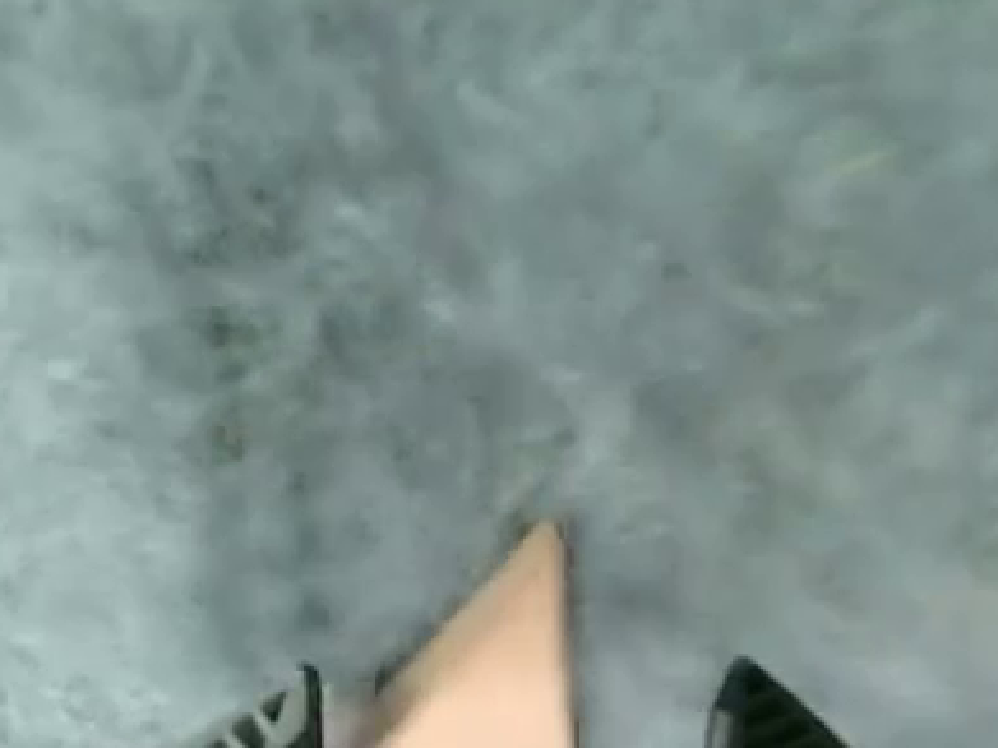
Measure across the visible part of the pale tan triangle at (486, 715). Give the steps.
Actual span ~ 2.9 cm
Endpoints: (348, 722), (572, 711)
Span in pixels = sqrt((572 - 348)**2 + (722 - 711)**2) = 224 px
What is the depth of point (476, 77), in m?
0.11
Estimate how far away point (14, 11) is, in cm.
10.6
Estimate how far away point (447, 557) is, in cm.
13.6
